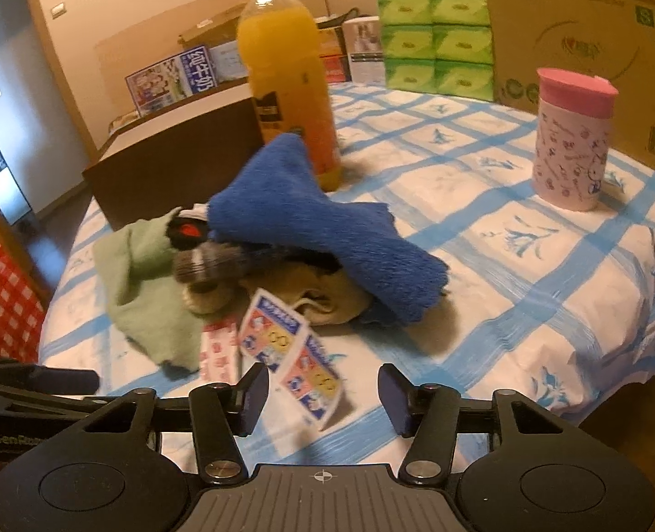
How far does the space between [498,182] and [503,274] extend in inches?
5.97

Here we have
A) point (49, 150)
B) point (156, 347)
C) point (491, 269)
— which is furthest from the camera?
point (49, 150)

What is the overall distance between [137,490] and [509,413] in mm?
84

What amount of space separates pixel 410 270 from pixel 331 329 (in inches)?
3.29

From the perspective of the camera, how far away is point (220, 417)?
0.249 ft

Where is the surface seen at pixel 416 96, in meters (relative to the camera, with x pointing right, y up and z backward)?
(0.188, 0.360, -0.642)

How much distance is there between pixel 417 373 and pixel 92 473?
0.626 feet

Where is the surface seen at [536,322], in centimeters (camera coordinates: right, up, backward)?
(14.6, -3.7, -20.5)

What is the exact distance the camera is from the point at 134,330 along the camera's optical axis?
0.240 m

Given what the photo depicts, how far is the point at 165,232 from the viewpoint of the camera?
0.973ft

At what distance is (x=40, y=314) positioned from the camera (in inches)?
26.24

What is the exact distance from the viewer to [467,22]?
0.510m

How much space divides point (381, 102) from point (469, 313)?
1.825 ft

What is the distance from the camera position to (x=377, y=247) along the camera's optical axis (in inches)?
7.43

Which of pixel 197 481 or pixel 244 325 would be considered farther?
pixel 244 325

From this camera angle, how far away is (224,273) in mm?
233

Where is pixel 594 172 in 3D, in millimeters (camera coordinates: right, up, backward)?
(270, 101, -259)

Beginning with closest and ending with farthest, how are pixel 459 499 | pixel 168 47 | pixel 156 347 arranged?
1. pixel 459 499
2. pixel 156 347
3. pixel 168 47

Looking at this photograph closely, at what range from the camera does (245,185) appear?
0.219 metres

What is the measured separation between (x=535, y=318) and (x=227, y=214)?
22.6 centimetres

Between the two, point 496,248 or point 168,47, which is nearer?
point 496,248

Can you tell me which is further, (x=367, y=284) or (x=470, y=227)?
(x=470, y=227)

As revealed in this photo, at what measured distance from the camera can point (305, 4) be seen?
160.1 cm
